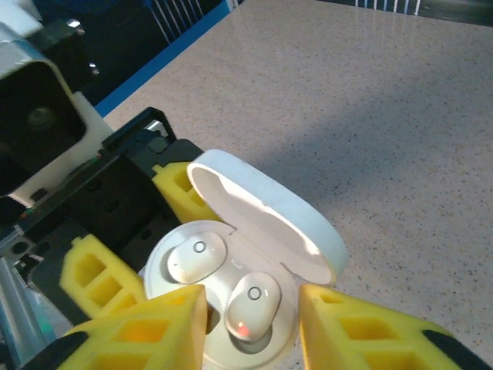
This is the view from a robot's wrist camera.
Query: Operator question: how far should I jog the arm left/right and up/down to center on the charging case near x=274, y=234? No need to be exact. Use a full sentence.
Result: Relative to where the gripper currently aims, the charging case lies 8 millimeters to the right and 8 millimeters up.
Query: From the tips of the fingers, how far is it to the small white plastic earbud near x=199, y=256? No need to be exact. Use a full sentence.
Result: From the fingertips, the distance to the small white plastic earbud near x=199, y=256 comes to 24 millimeters.
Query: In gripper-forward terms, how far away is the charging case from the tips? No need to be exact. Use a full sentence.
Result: For the fingertips to be even with the charging case, the arm must advance 24 millimeters.
